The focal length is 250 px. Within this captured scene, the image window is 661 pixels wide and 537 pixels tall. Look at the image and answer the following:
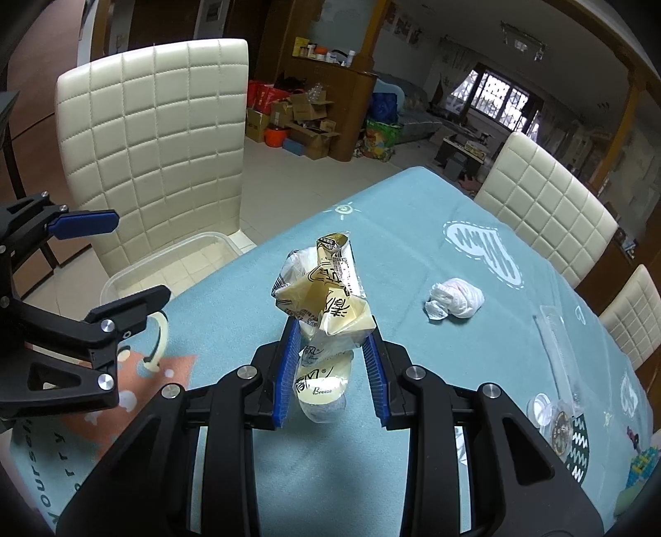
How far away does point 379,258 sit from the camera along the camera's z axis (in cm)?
27.5

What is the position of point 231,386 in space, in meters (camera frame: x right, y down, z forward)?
(-0.030, 0.037, 0.067)

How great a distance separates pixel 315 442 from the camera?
0.457 feet

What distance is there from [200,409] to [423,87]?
242.78 inches

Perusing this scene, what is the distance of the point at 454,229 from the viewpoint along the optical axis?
362 millimetres

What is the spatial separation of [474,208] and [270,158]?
186.9 centimetres

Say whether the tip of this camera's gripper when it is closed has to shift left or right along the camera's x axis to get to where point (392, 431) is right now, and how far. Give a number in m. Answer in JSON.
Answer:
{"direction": "right", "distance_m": 0.045}

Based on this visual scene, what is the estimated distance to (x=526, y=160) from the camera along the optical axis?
0.435 m

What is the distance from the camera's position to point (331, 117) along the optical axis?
1.986m

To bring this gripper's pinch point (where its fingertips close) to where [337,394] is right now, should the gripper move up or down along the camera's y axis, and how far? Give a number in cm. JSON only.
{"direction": "down", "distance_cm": 1.9}

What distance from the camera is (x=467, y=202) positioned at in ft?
1.516

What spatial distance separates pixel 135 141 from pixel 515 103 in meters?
6.117

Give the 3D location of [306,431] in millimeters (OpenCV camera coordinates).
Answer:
(-16, 111, 144)

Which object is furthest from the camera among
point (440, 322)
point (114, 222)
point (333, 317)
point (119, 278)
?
point (119, 278)

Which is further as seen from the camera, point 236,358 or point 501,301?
point 501,301

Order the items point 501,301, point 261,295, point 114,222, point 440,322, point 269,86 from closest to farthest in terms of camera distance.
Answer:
1. point 114,222
2. point 261,295
3. point 440,322
4. point 501,301
5. point 269,86

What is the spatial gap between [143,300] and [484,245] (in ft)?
1.430

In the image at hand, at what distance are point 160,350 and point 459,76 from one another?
6185mm

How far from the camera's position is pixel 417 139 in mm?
3384

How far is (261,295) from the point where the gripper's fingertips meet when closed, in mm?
100

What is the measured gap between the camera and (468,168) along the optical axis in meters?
2.612

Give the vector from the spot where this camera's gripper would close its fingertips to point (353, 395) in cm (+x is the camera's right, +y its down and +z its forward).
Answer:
(1.6, 5.9, 3.9)

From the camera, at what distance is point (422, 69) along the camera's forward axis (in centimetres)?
378.2

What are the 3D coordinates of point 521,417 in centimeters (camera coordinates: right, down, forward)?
(5.5, 4.4, 4.7)

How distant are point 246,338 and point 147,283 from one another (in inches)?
13.24

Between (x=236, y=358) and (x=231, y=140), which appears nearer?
(x=236, y=358)

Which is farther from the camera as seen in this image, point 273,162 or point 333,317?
point 273,162
